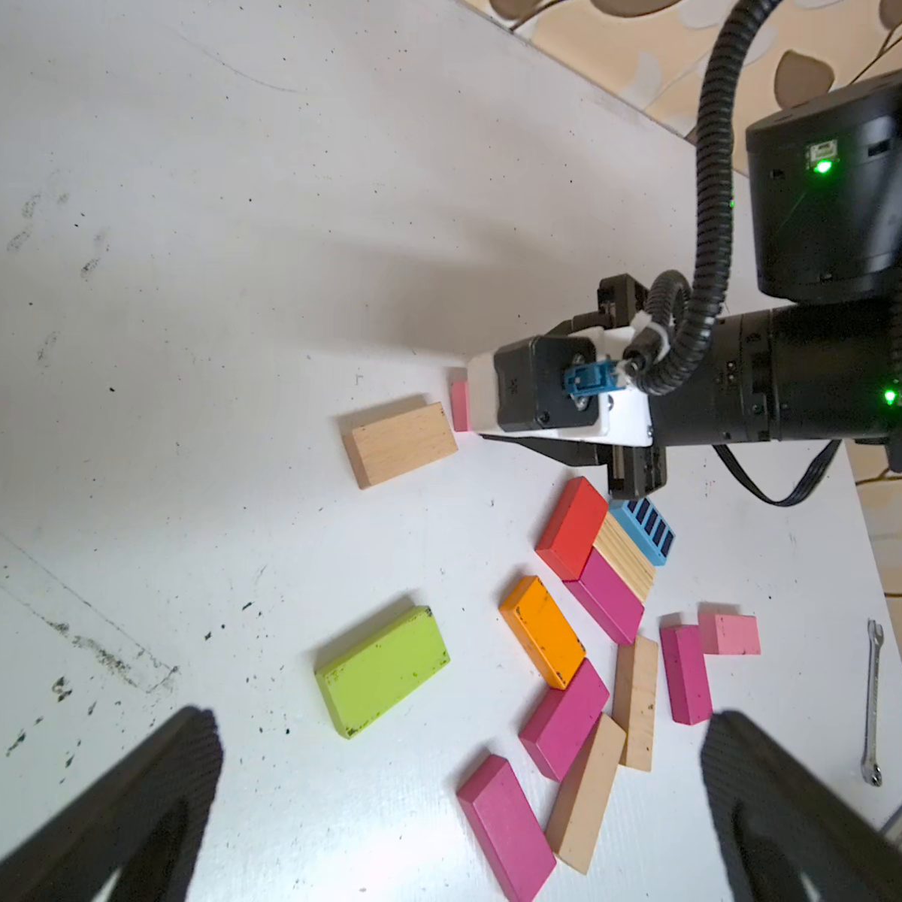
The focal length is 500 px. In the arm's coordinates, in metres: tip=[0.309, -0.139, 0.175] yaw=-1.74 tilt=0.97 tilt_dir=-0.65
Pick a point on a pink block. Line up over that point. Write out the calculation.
Pink block: pixel (493, 800)
Going straight down, the gripper lands at: (259, 685)
Offset right in the image ≈ 0.120 m
Offset up in the image ≈ -0.054 m
Image right, in the arm's axes = (cos(yaw), sin(yaw)) = (cos(-1.74), sin(-1.74)) = (-0.168, -0.986)
Image up, in the arm's axes = (-sin(yaw), cos(yaw)) = (0.986, -0.168)
Move = offset right × image right + offset up × image up = 0.120 × (-0.168, -0.986) + (-0.054) × (0.986, -0.168) = (-0.073, -0.109) m
Goal = tip + move = (0.309, -0.139) + (-0.073, -0.109) = (0.236, -0.248) m
Length of the move = √((-0.073)² + (-0.109)²) = 0.131 m
Lined up to begin with (within 0.02 m)? 0.131 ≥ 0.02, so no
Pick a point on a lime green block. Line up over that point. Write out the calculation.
Lime green block: pixel (393, 662)
Going straight down, the gripper lands at: (259, 685)
Offset right in the image ≈ 0.056 m
Offset up in the image ≈ 0.009 m
Image right, in the arm's axes = (cos(yaw), sin(yaw)) = (cos(-1.74), sin(-1.74)) = (-0.168, -0.986)
Image up, in the arm's axes = (-sin(yaw), cos(yaw)) = (0.986, -0.168)
Move = offset right × image right + offset up × image up = 0.056 × (-0.168, -0.986) + 0.009 × (0.986, -0.168) = (-0.001, -0.057) m
Goal = tip + move = (0.309, -0.139) + (-0.001, -0.057) = (0.308, -0.196) m
Length of the move = √((-0.001)² + (-0.057)²) = 0.057 m
Lined up to begin with (within 0.02 m)? 0.057 ≥ 0.02, so no
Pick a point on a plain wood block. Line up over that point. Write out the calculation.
Plain wood block: pixel (579, 812)
Going straight down, the gripper lands at: (259, 685)
Offset right in the image ≈ 0.180 m
Offset up in the image ≈ -0.068 m
Image right, in the arm's axes = (cos(yaw), sin(yaw)) = (cos(-1.74), sin(-1.74)) = (-0.168, -0.986)
Image up, in the arm's axes = (-sin(yaw), cos(yaw)) = (0.986, -0.168)
Move = offset right × image right + offset up × image up = 0.180 × (-0.168, -0.986) + (-0.068) × (0.986, -0.168) = (-0.097, -0.166) m
Goal = tip + move = (0.309, -0.139) + (-0.097, -0.166) = (0.212, -0.305) m
Length of the move = √((-0.097)² + (-0.166)²) = 0.192 m
Lined up to begin with (within 0.02 m)? 0.192 ≥ 0.02, so no
